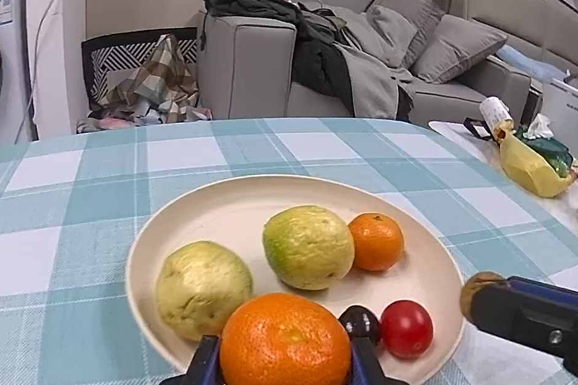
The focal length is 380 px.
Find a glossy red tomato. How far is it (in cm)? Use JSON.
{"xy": [407, 329], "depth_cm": 17.9}
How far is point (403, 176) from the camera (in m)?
0.381
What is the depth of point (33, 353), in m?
0.167
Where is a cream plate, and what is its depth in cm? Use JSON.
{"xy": [234, 194], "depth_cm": 27.8}
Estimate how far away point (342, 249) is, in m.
0.204
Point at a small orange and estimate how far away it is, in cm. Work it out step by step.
Pixel: (376, 241)
Opposite edges: (373, 212), (381, 273)
Span in the image = √((381 − 373)² + (273 − 212)²) = 62 px
Actual span ≈ 3.9 cm
Depth = focal length × actual span ÷ span in the image = 380 × 3.9 ÷ 62 = 23.9 cm
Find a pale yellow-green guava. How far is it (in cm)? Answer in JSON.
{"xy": [203, 290], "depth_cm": 16.3}
